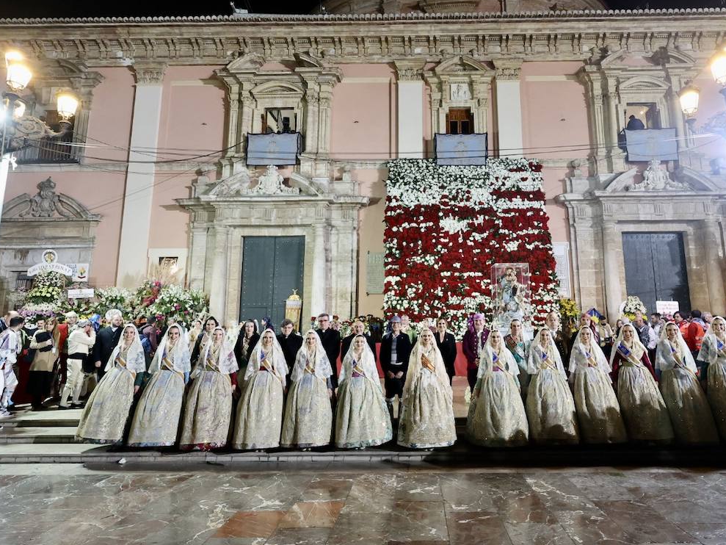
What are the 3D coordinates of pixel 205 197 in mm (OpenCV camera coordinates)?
(-4305, -2100, 13498)

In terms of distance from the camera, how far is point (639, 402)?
17.7 feet

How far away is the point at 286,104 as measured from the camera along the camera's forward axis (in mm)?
14141

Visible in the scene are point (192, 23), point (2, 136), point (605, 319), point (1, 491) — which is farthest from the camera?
point (192, 23)

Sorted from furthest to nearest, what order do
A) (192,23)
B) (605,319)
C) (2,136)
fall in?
(192,23)
(605,319)
(2,136)

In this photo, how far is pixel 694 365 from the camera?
552 cm

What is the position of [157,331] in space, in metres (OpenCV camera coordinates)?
(-3.96, 1.13, 9.78)

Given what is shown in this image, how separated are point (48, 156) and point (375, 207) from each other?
32.3 ft

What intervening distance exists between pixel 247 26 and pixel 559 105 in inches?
376

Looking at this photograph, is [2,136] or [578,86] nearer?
[2,136]

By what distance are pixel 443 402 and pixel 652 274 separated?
31.0 feet

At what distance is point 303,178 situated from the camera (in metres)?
13.3

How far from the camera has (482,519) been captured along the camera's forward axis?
3.81 meters

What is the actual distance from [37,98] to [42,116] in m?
0.59

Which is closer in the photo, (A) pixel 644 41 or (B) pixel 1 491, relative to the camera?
(B) pixel 1 491

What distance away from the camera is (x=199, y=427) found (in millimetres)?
6066

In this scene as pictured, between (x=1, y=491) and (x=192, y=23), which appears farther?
(x=192, y=23)

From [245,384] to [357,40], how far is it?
1138cm

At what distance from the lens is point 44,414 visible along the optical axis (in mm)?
8163

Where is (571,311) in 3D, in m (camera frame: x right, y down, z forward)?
(5.31, 0.97, 11.44)

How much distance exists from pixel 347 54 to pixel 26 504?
12.9 m

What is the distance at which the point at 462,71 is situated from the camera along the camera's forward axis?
1343 centimetres

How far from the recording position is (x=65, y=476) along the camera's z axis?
223 inches
